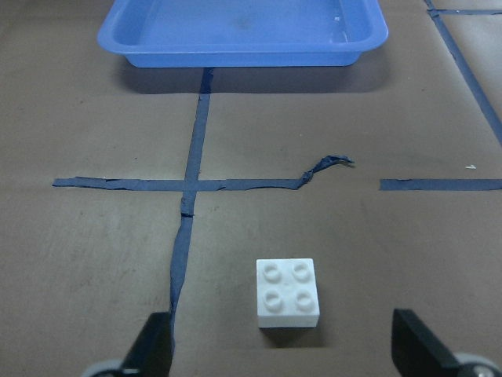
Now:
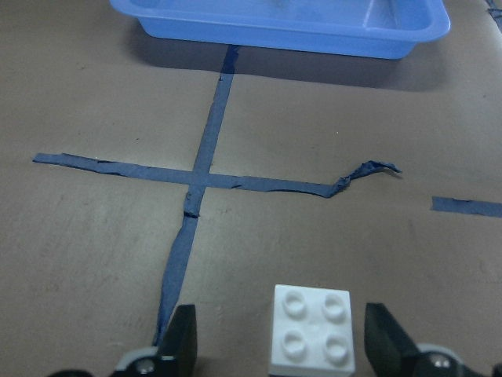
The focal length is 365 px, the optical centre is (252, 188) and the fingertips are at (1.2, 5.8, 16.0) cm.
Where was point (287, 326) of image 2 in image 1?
[267, 288]
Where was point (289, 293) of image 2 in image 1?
[266, 264]
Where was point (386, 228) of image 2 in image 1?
[343, 208]
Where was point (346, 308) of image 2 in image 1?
[310, 270]
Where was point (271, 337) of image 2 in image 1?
[256, 298]
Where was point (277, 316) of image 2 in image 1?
[259, 282]
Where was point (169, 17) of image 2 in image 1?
[151, 52]
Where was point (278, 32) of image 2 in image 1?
[244, 55]
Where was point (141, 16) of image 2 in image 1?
[127, 53]
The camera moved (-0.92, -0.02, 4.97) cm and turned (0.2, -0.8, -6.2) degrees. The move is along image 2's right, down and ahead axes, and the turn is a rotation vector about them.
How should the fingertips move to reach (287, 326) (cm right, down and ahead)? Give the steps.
Match in image 1: (267, 288)
Lens distortion: small
Corrected for the turn = (267, 288) rotated by (-0.2, 0.8, 6.2) degrees = (261, 291)
Parallax in y = 291 - 326 = -35 px
Pixels from centre = 291 - 188 = 103 px
Depth = (focal length × move down - pixels from centre × move ahead) / parallax = (365 × (-0.02) - 103 × 4.97) / (-35) = (-7.3 - 511.91) / (-35) = -519.21 / (-35) = 14.8 cm
Right of the camera = (x - centre x) × depth / focal length = (287 - 252) × 14.8 / 365 = 1.4 cm
Down from the camera = (y - centre y) × depth / focal length = (326 - 188) × 14.8 / 365 = 5.6 cm
From the fingertips = (right, down, depth) - fingertips = (1.4, 5.6, 14.8) - (1.2, 5.8, 16.0) = (0.2, -0.2, -1.2) cm
Between the fingers? yes
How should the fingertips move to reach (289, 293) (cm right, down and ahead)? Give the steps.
Match in image 1: (266, 264)
Lens distortion: small
Corrected for the turn = (266, 264) rotated by (-0.2, 0.8, 6.2) degrees = (263, 267)
Parallax in x = 263 - 289 = -26 px
Pixels from centre = 263 - 252 = 11 px
Depth = (focal length × move right - pixels from centre × move ahead) / parallax = (365 × (-0.92) - 11 × 4.97) / (-26) = (-335.8 - 54.67) / (-26) = -390.47 / (-26) = 15.0 cm
Right of the camera = (x - centre x) × depth / focal length = (289 - 252) × 15.0 / 365 = 1.5 cm
Down from the camera = (y - centre y) × depth / focal length = (293 - 188) × 15.0 / 365 = 4.3 cm
From the fingertips = (right, down, depth) - fingertips = (1.5, 4.3, 15.0) - (1.2, 5.8, 16.0) = (0.3, -1.5, -1.0) cm
Between the fingers? maybe
